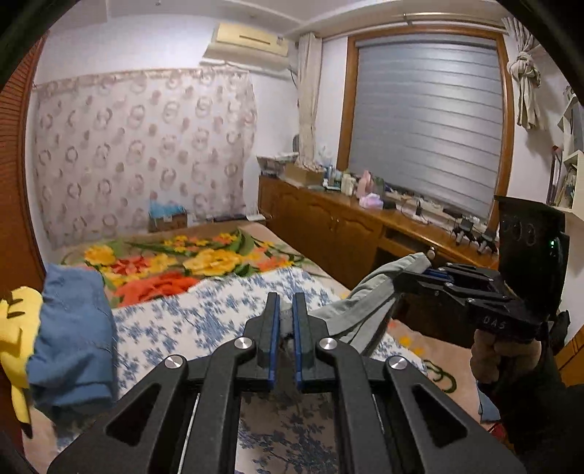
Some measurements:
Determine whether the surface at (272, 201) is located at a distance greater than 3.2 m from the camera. No
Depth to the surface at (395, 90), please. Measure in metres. Roughly 1.39 m from the viewpoint.
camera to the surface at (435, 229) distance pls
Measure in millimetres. Approximately 1283 mm.
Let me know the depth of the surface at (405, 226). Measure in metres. Around 1.26 m.
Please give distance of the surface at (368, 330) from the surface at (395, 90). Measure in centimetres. That's roughly 202 cm.
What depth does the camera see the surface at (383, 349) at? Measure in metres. It's about 0.38 m away.
